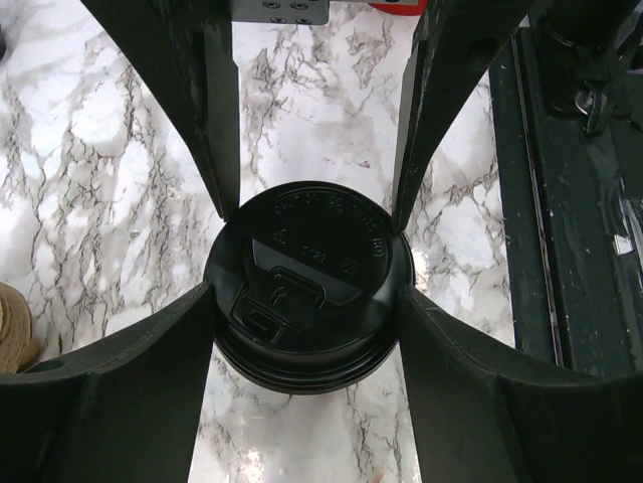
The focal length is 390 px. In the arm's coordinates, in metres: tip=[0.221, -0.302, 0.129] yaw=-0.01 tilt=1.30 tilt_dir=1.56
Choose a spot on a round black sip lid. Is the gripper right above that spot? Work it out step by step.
Round black sip lid: at (308, 266)
Where the gripper would land: (307, 295)
Gap right in the picture ≈ 0.001 m
Gap up in the picture ≈ 0.010 m
Picture right, in the arm's axes = (cos(yaw), sin(yaw)) = (cos(-0.01), sin(-0.01)) = (1.000, -0.010)
Picture up, in the arm's axes = (-sin(yaw), cos(yaw)) = (0.010, 1.000)
Move = gap right × picture right + gap up × picture up = 0.001 × (1.000, -0.010) + 0.010 × (0.010, 1.000) = (0.001, 0.010) m
Target = tip + move = (0.221, -0.302) + (0.001, 0.010) = (0.222, -0.292) m
Distance to move = √(0.001² + 0.010²) = 0.010 m
Lined up (within 0.02 m)? 0.010 < 0.02, so yes
